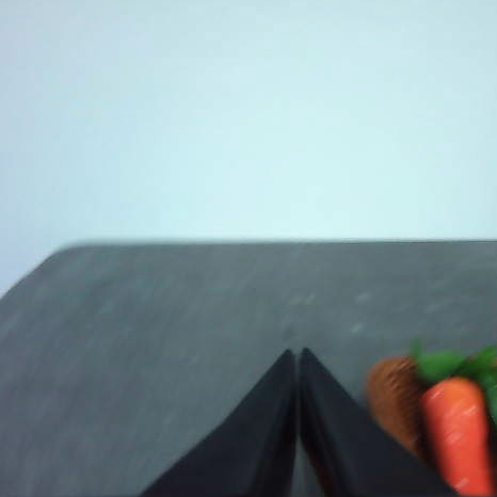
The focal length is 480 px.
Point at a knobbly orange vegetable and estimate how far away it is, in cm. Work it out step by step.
Pixel: (454, 413)
Endpoints: (431, 442), (486, 433)
Apparent size = √((486 - 431)² + (442 - 433)²) = 56 px
Physical size ≈ 3.6 cm
Depth = focal length · physical size / apparent size = 480 · 3.6 / 56 = 30.9 cm
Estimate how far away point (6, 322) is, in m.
0.537
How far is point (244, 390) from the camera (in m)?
0.438
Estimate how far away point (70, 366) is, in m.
0.467
